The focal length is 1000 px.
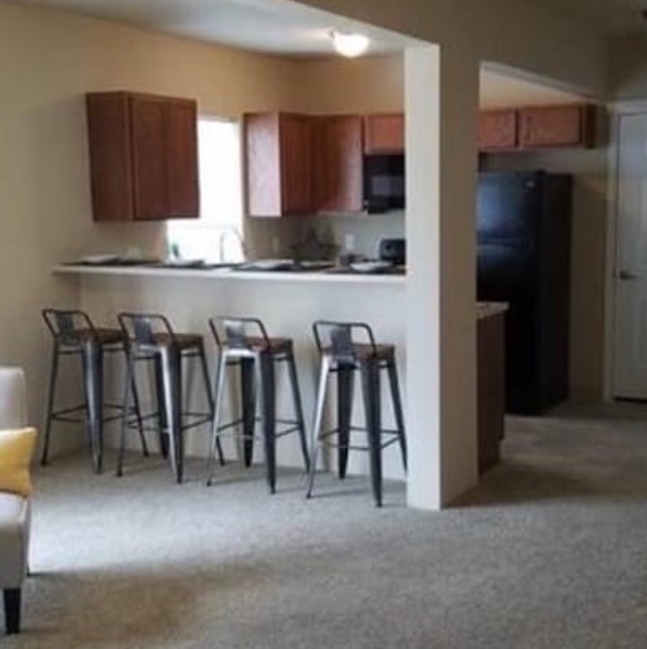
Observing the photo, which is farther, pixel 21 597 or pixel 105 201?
pixel 105 201

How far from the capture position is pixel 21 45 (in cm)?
547

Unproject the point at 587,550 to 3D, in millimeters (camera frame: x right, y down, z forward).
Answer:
(1086, 932, 4082)

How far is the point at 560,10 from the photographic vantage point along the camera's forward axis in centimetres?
566

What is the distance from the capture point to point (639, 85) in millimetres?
6712

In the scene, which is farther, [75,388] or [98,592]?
[75,388]

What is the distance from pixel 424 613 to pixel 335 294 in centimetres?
208

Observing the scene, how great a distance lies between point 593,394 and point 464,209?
290 cm

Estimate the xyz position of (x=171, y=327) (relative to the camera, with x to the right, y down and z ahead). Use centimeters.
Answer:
(-84, 2, 560)

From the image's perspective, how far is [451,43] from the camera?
4.56m

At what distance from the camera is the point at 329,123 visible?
24.5 ft

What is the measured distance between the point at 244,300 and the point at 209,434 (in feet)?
2.55

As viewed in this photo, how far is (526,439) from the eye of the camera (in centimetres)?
602

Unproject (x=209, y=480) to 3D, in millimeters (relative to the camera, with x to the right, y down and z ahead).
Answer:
(-580, 798, 5179)

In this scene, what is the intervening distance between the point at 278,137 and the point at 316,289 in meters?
2.19

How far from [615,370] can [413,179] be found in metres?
3.19

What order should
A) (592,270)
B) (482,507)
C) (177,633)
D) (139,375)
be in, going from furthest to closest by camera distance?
(592,270) > (139,375) > (482,507) > (177,633)

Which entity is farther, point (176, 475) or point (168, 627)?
point (176, 475)

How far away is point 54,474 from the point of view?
540cm

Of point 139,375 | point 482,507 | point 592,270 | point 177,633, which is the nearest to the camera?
point 177,633

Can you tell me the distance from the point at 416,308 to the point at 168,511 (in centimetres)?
149

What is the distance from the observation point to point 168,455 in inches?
223

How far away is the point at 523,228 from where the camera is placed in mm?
6526
